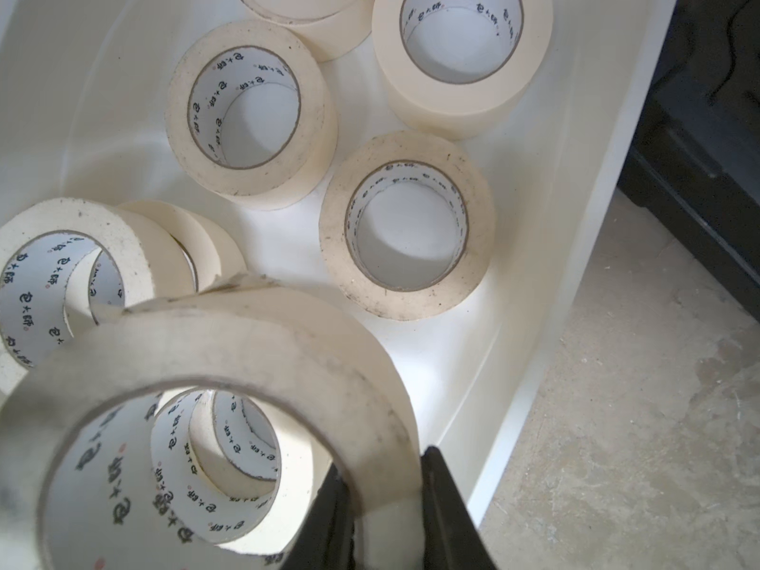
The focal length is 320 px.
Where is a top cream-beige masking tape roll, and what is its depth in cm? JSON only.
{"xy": [459, 52], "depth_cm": 24.5}
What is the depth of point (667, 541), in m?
0.230
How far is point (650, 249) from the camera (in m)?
0.236
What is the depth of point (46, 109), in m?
0.199
